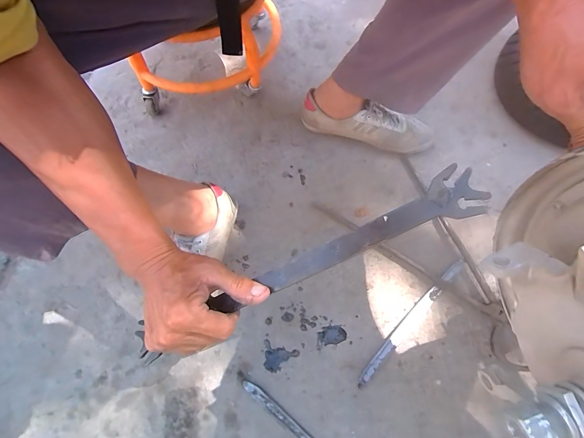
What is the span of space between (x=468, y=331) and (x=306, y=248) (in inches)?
12.11

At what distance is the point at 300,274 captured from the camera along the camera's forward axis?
0.290 metres

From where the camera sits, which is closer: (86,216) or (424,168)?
(86,216)

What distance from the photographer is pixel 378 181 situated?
23.91 inches

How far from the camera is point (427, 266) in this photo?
0.537 metres

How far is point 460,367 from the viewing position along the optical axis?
486 millimetres

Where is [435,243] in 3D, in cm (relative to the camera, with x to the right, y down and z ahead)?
(26.9, 4.5, 56.2)

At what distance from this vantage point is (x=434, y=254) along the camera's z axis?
0.552 m

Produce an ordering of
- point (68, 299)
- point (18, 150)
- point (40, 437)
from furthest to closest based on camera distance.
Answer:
point (68, 299) > point (40, 437) > point (18, 150)

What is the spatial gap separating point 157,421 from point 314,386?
0.246 meters

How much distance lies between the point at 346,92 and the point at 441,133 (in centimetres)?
24.6

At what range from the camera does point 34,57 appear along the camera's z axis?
0.263 metres

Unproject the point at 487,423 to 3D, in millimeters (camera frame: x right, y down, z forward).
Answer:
(296, 309, 454)

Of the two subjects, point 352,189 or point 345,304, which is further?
point 352,189

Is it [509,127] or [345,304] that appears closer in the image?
[345,304]

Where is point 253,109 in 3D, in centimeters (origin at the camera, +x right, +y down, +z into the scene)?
(-8.8, -24.8, 67.9)

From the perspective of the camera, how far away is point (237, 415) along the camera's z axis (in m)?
0.465

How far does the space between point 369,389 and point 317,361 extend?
91 mm

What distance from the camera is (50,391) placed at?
0.463 metres

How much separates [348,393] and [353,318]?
11.4 centimetres

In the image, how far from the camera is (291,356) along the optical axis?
498 millimetres

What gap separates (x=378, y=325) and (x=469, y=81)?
58.0 cm

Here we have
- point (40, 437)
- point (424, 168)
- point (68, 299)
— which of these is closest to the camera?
point (40, 437)
